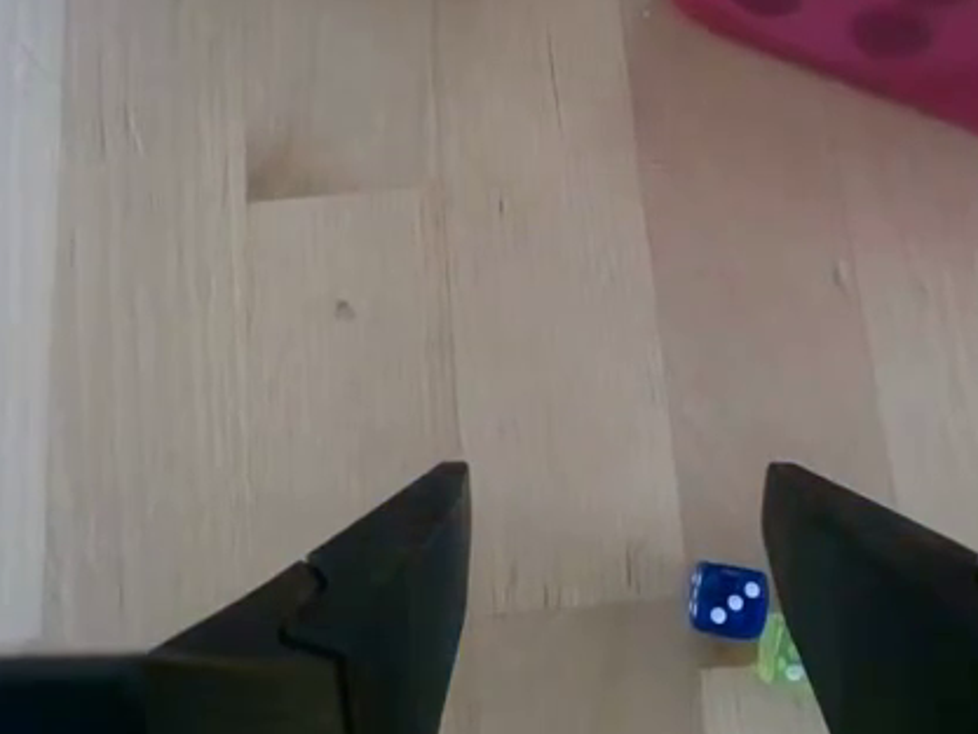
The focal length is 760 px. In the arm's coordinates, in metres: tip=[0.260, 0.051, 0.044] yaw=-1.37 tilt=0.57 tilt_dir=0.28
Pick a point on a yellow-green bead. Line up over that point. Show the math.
Yellow-green bead: at (770, 648)
Going straight down, the gripper lands at: (616, 512)
Gap right in the picture ≈ 0.031 m
Gap up in the picture ≈ -0.028 m
Picture right, in the arm's axes = (cos(yaw), sin(yaw)) = (cos(-1.37), sin(-1.37)) = (0.199, -0.980)
Picture up, in the arm's axes = (-sin(yaw), cos(yaw)) = (0.980, 0.199)
Move = gap right × picture right + gap up × picture up = 0.031 × (0.199, -0.980) + (-0.028) × (0.980, 0.199) = (-0.021, -0.036) m
Goal = tip + move = (0.260, 0.051) + (-0.021, -0.036) = (0.239, 0.015) m
Distance to move = √((-0.021)² + (-0.036)²) = 0.042 m
Lined up before moving (within 0.02 m)? 0.042 ≥ 0.02, so no
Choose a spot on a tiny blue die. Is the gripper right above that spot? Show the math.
Tiny blue die: at (730, 599)
Going straight down, the gripper lands at: (616, 512)
Gap right in the picture ≈ 0.022 m
Gap up in the picture ≈ -0.018 m
Picture right, in the arm's axes = (cos(yaw), sin(yaw)) = (cos(-1.37), sin(-1.37)) = (0.199, -0.980)
Picture up, in the arm's axes = (-sin(yaw), cos(yaw)) = (0.980, 0.199)
Move = gap right × picture right + gap up × picture up = 0.022 × (0.199, -0.980) + (-0.018) × (0.980, 0.199) = (-0.013, -0.025) m
Goal = tip + move = (0.260, 0.051) + (-0.013, -0.025) = (0.247, 0.026) m
Distance to move = √((-0.013)² + (-0.025)²) = 0.028 m
Lined up (within 0.02 m)? 0.028 ≥ 0.02, so no
